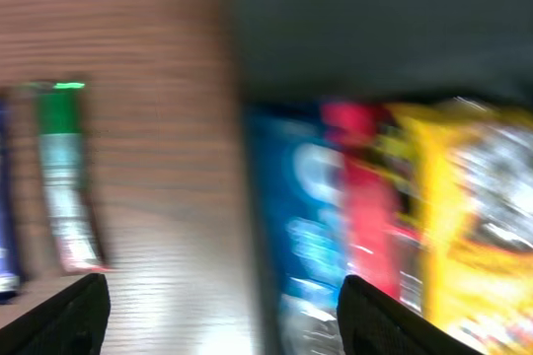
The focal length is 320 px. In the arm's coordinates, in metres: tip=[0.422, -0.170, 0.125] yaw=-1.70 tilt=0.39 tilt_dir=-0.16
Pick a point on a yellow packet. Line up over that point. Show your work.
Yellow packet: at (473, 138)
Going straight down, the gripper lands at: (216, 213)
Error right in the image ≈ 0.137 m
Error up in the image ≈ 0.051 m
Image right, in the arm's axes = (cos(yaw), sin(yaw)) = (cos(-1.70), sin(-1.70)) = (-0.129, -0.992)
Image up, in the arm's axes = (-sin(yaw), cos(yaw)) = (0.992, -0.129)
Move = error right × image right + error up × image up = 0.137 × (-0.129, -0.992) + 0.051 × (0.992, -0.129) = (0.033, -0.142) m
Target = tip + move = (0.422, -0.170) + (0.033, -0.142) = (0.455, -0.312) m
Distance to move = √(0.033² + (-0.142)²) = 0.146 m
Lined up before moving (within 0.02 m)? 0.146 ≥ 0.02, so no
